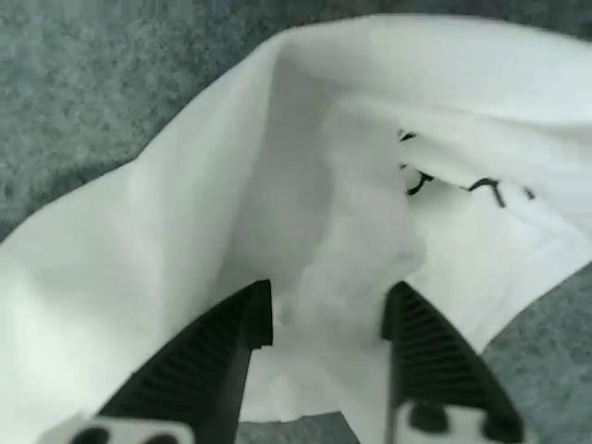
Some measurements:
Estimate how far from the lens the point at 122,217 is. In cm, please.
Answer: 15.2 cm.
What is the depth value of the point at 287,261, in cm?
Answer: 14.3 cm.
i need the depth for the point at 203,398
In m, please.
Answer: 0.086 m.
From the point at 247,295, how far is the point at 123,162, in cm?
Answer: 7.1 cm.
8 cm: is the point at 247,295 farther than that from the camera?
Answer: Yes.
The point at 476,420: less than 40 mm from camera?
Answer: No.
